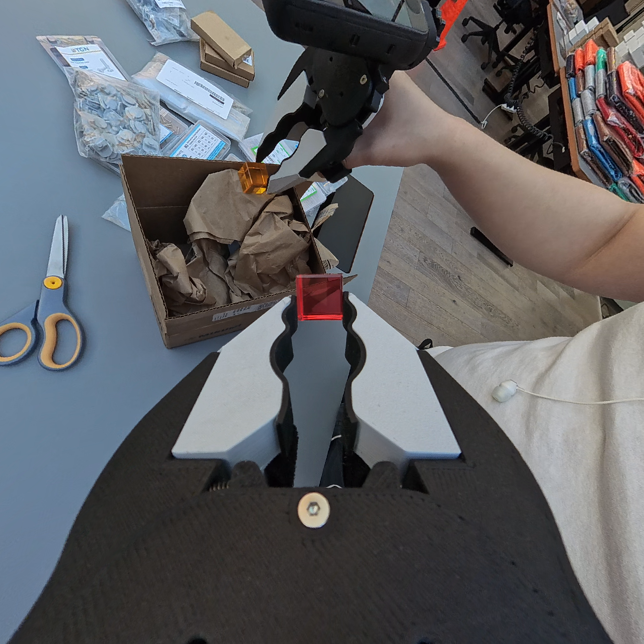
The z-distance from the camera to the spot at (483, 85) is 10.6 feet.
The spot at (483, 85) and the spot at (217, 186) are 14.6 feet apart.
In the comparison between the spot at (399, 162) and the spot at (448, 201), the closer to the camera is the spot at (399, 162).
